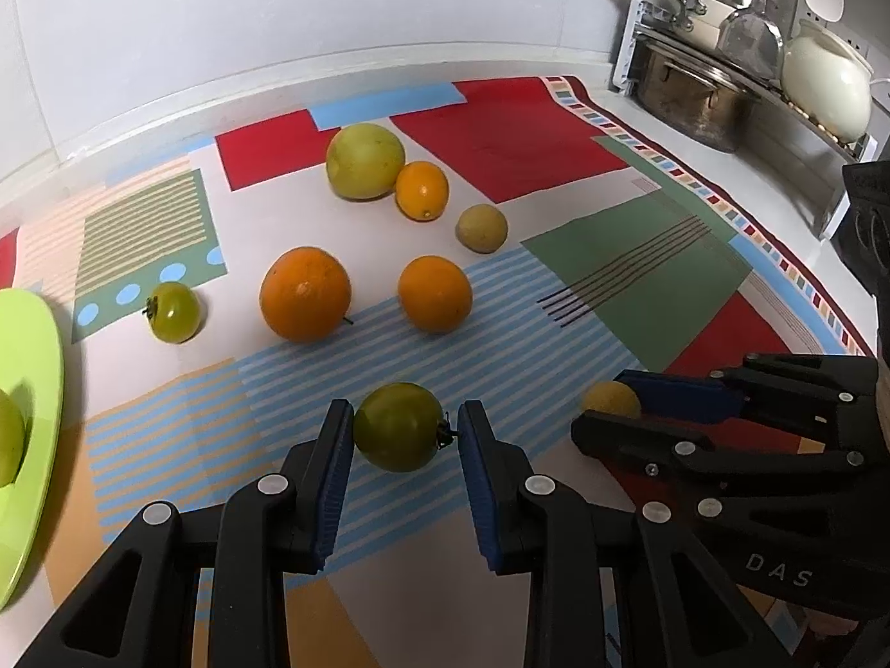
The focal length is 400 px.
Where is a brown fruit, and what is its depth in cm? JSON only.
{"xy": [481, 228], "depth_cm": 20.7}
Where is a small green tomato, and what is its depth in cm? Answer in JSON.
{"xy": [174, 312], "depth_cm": 16.0}
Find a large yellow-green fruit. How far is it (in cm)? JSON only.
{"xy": [365, 161], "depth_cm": 21.9}
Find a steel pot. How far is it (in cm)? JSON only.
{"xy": [693, 99], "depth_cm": 37.8}
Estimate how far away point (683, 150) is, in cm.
37.8
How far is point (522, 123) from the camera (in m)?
0.34
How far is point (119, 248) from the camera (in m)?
0.22
